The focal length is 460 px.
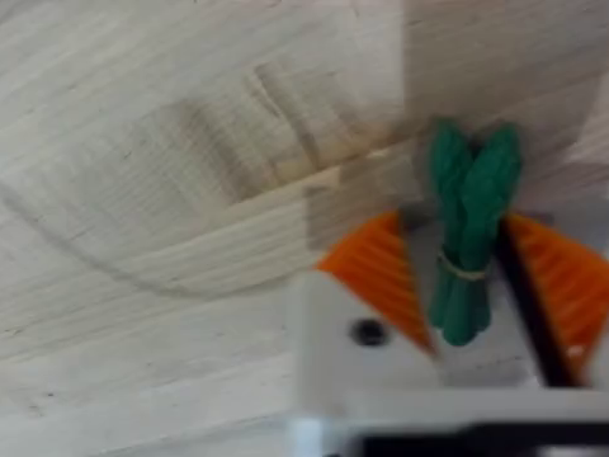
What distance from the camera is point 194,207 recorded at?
0.205 meters

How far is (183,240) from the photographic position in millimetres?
213

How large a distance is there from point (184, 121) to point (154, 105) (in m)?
0.013

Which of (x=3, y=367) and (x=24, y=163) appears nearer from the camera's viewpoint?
(x=24, y=163)

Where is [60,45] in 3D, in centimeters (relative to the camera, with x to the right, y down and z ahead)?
(-9.1, -6.8, 18.0)

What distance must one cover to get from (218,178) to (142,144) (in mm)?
33

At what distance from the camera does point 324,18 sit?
0.164m

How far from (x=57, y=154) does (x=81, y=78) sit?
0.036m

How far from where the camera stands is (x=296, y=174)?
0.192 metres

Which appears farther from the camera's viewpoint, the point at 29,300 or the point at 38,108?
the point at 29,300

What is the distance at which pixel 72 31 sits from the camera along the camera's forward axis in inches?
6.98

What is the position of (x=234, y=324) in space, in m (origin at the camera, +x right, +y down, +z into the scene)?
(-0.035, 0.048, 0.233)

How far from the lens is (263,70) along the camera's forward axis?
0.175 m

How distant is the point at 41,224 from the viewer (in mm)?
218

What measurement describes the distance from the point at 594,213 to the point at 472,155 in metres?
0.059

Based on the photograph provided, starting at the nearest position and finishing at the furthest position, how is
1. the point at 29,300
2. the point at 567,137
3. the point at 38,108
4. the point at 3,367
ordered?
the point at 567,137 < the point at 38,108 < the point at 29,300 < the point at 3,367

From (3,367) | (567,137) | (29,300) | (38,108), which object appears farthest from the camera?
(3,367)

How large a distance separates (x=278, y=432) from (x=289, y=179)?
15.7 centimetres

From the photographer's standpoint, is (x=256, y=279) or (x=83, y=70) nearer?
(x=83, y=70)

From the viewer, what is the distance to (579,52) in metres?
0.157

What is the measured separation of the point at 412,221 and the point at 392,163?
2.8 centimetres

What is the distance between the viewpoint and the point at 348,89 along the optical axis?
0.174 meters

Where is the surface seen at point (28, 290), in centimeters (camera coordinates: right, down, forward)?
(-13.4, 3.0, 23.7)
